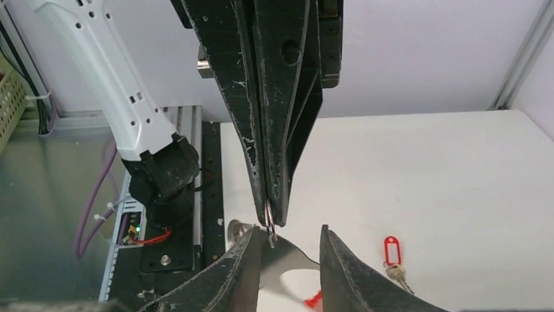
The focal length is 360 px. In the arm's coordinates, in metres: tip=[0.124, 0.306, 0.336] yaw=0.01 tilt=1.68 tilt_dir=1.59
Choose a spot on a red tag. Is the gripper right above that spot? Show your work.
Red tag: pixel (392, 247)
Spot straight below the gripper: below the image
Gap right in the image: about 0.168 m
Gap up in the image: about 0.233 m
Image right, in the arm's axes = (cos(yaw), sin(yaw)) = (cos(0.01), sin(0.01)) = (1.000, 0.010)
Image up, in the arm's axes = (-sin(yaw), cos(yaw)) = (-0.010, 1.000)
Move = gap right * image right + gap up * image up = 0.168 * (1.000, 0.010) + 0.233 * (-0.010, 1.000) = (0.166, 0.235) m
Goal = tip + move = (0.124, 0.306) + (0.166, 0.235) = (0.290, 0.541) m
Length of the move = sqrt(0.166^2 + 0.235^2) = 0.288 m
Lined up (within 0.02 m)? 0.288 >= 0.02, so no
